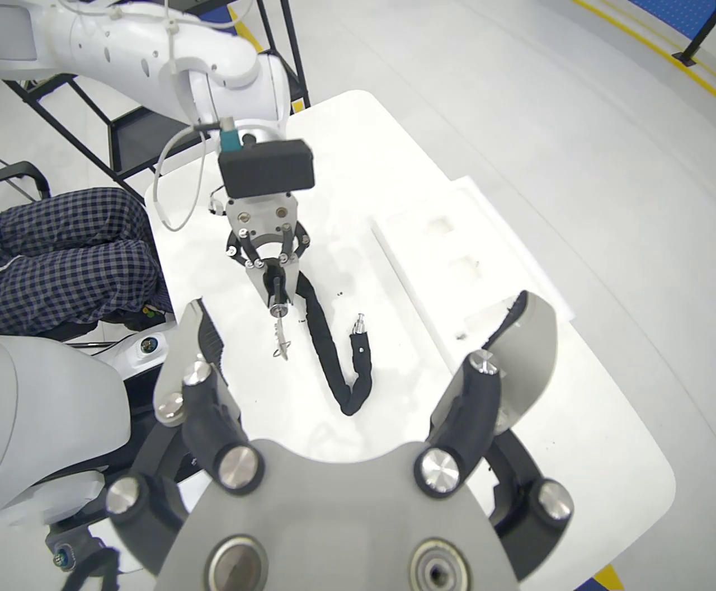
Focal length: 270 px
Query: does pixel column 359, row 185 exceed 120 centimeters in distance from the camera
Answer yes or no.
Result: no
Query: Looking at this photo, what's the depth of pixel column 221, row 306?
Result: about 49.0 centimeters
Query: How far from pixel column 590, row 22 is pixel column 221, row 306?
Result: about 293.4 centimeters
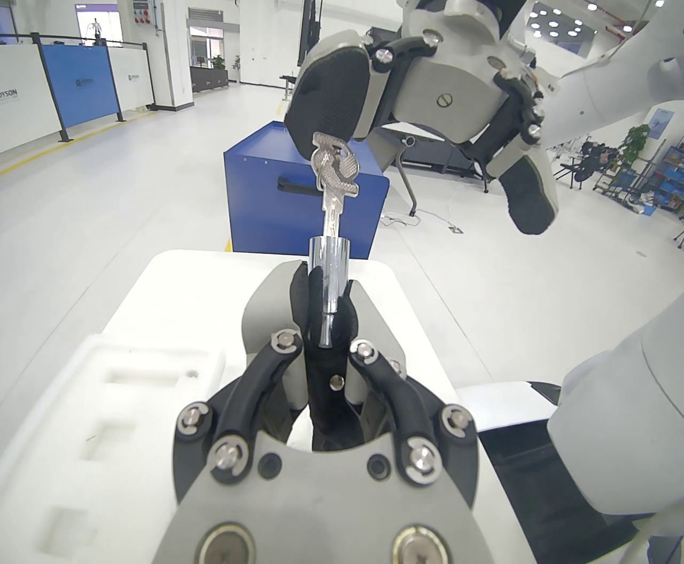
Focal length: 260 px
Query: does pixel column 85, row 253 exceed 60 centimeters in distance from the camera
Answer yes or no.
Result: yes
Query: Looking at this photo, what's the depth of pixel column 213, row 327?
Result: about 46.5 centimeters
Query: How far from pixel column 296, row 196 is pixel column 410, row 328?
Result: about 41.9 centimeters
